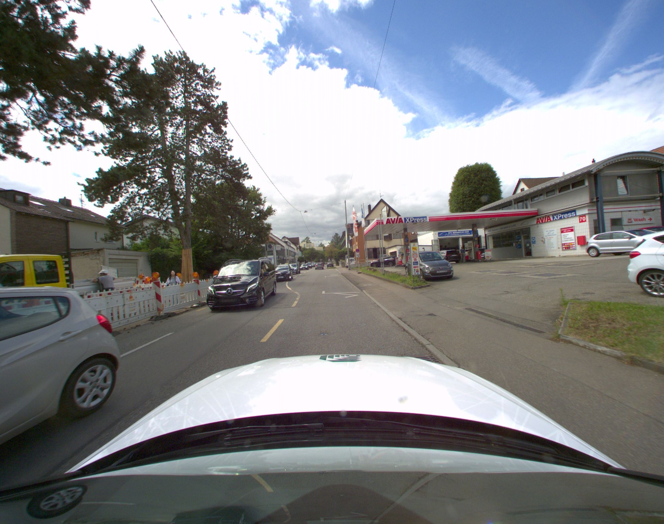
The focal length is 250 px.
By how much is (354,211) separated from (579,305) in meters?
34.6

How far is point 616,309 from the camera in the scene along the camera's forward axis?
14.8 ft

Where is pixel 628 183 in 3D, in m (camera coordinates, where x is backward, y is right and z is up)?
(-17.87, 21.02, 5.45)

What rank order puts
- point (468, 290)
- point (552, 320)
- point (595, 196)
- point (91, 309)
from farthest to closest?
point (595, 196)
point (468, 290)
point (552, 320)
point (91, 309)

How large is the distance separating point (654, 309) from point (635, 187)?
22183 millimetres

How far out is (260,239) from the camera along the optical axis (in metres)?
35.2

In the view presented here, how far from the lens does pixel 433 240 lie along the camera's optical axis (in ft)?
134

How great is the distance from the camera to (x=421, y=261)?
13.1m

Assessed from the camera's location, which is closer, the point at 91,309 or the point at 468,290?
the point at 91,309

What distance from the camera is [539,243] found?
73.4 feet

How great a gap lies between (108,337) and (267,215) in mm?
31289

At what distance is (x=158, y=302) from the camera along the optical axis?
332 inches

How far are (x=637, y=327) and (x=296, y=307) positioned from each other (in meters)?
7.74

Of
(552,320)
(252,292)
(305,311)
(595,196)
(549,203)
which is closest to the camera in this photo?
(552,320)

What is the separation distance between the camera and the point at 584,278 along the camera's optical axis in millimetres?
8414

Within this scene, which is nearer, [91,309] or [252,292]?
[91,309]

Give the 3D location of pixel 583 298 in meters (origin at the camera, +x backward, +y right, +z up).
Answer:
(-6.08, 6.05, -0.93)

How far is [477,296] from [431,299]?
1.42 meters

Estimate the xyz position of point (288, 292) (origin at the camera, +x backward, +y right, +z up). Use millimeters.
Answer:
(-13522, -2635, -1727)

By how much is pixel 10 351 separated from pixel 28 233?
3081cm

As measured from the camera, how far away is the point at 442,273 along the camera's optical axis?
12375mm

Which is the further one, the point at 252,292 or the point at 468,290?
the point at 468,290

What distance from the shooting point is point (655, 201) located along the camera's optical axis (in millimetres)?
17998
